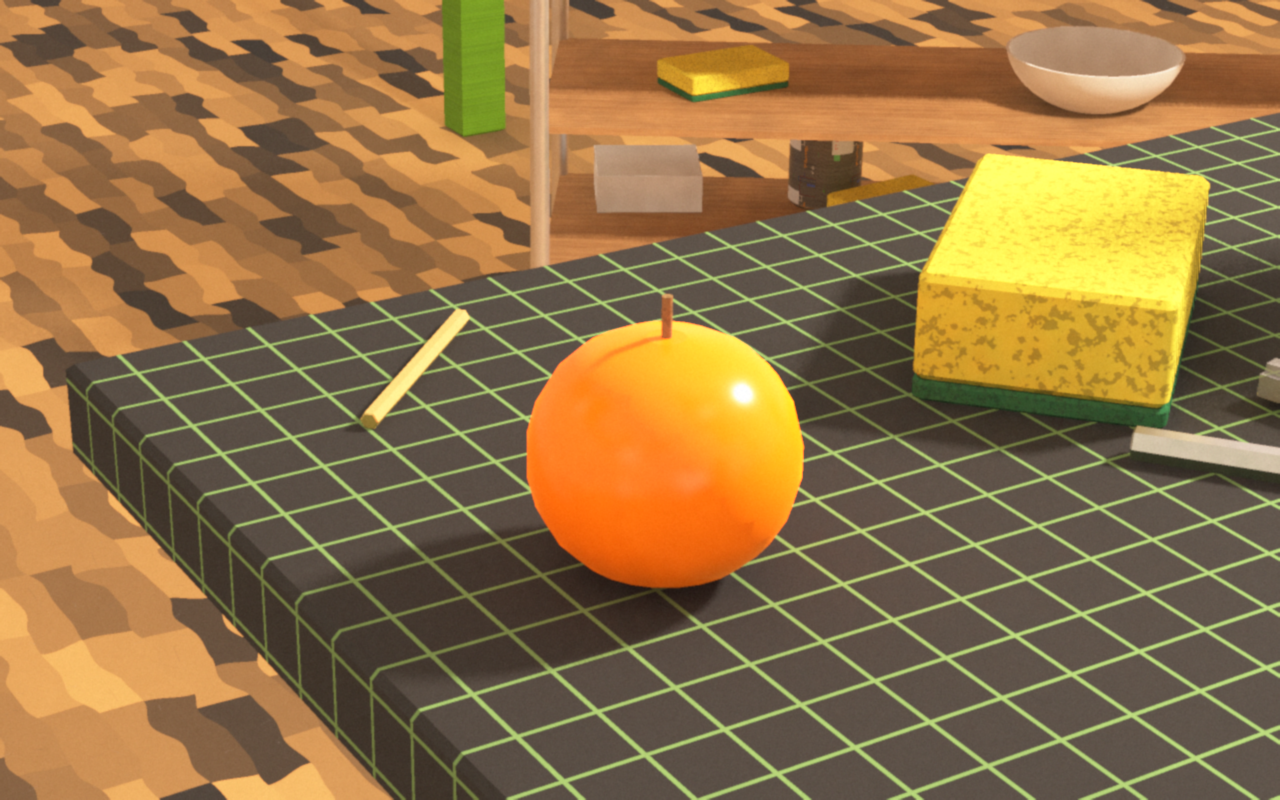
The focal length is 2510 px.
The spot at pixel <601, 343> sits 22.9 inches from the camera.
The sponge located at <1062, 291> sits 26.4 inches from the camera.
The spot at pixel <1014, 359> sits 26.8 inches from the camera.
The spot at pixel <926, 111> sits 93.2 inches from the camera.
The spot at pixel <1042, 274> sits 26.7 inches from the camera.
